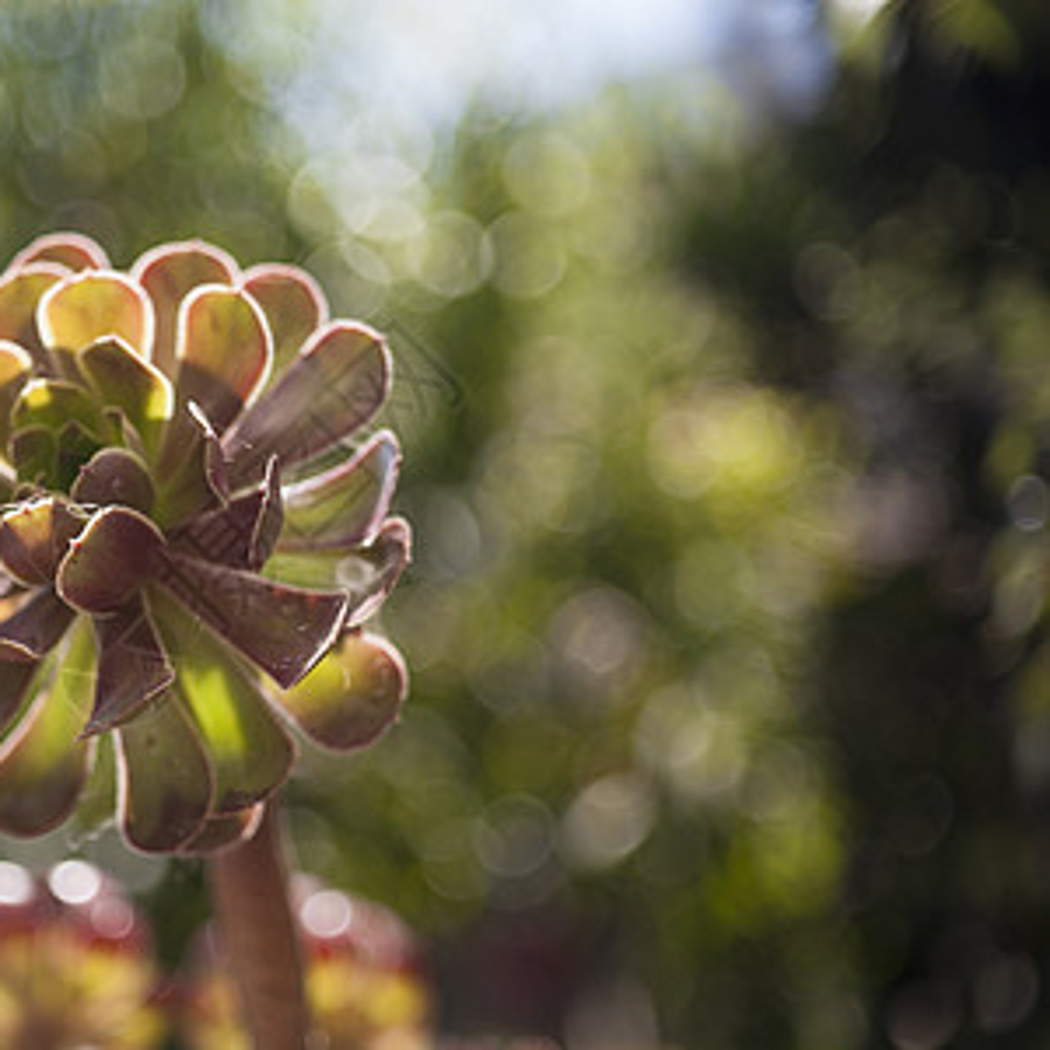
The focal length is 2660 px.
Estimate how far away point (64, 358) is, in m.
0.645
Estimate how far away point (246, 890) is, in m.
0.623
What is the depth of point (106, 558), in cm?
59.8
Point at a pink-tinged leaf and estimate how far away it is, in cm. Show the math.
Pixel: (225, 712)
Edges: (166, 600), (267, 796)
Span in the image = √((267 - 166)² + (796 - 600)²) = 220 px
Physical span ≈ 5.2 cm
Distance from the camera = focal length × physical span / span in the image = 2660 × 5.2 / 220 = 62.9 cm
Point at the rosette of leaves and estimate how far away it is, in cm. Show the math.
Pixel: (124, 537)
Edges: (131, 271), (138, 845)
Span in the image = √((138 - 131)² + (845 - 271)²) = 574 px
Physical span ≈ 13.5 cm
Distance from the camera = focal length × physical span / span in the image = 2660 × 13.5 / 574 = 62.6 cm
